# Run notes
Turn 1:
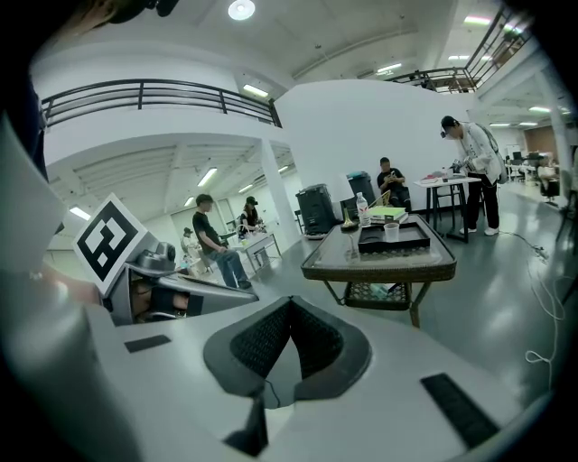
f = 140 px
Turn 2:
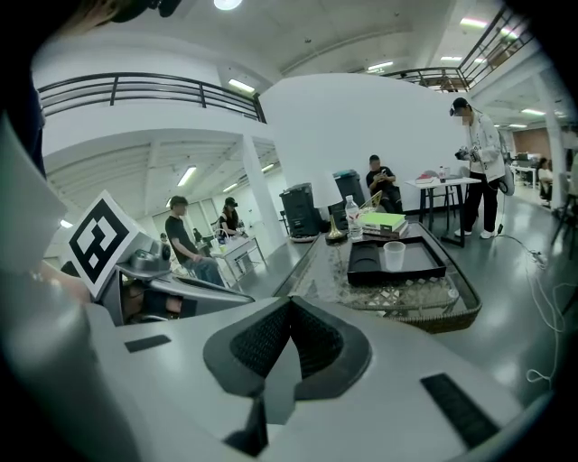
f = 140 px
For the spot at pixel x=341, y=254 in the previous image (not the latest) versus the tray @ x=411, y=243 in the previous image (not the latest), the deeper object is the spot at pixel x=341, y=254 in the previous image (not the latest).
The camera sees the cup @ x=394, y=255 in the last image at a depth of 0.35 m.
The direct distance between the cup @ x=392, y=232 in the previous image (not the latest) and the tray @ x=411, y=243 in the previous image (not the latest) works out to 0.09 m.
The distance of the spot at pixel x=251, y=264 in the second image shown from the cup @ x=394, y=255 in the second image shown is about 2.38 m.
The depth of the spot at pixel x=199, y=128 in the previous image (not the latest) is 1.59 m.
